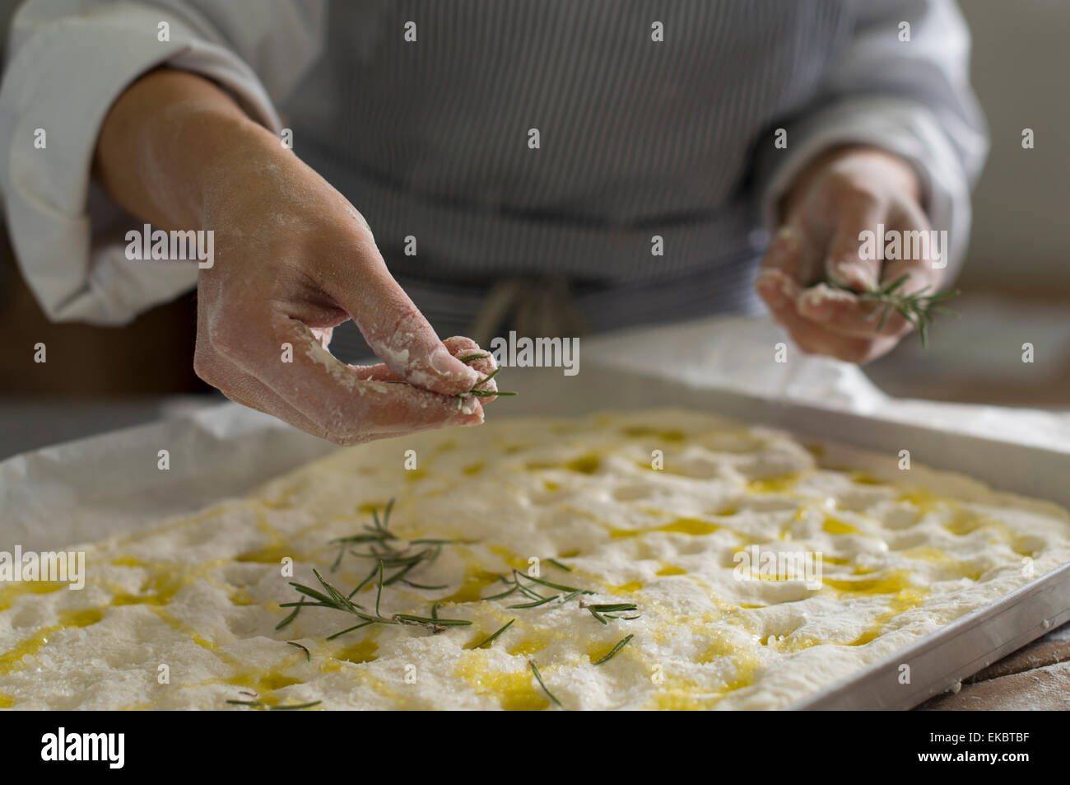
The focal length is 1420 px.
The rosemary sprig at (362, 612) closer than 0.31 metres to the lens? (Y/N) N
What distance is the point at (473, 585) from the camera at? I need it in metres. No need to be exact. 0.49
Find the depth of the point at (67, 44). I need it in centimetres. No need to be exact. 56
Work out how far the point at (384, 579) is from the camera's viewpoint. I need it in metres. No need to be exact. 0.49
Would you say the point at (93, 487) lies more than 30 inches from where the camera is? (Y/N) N
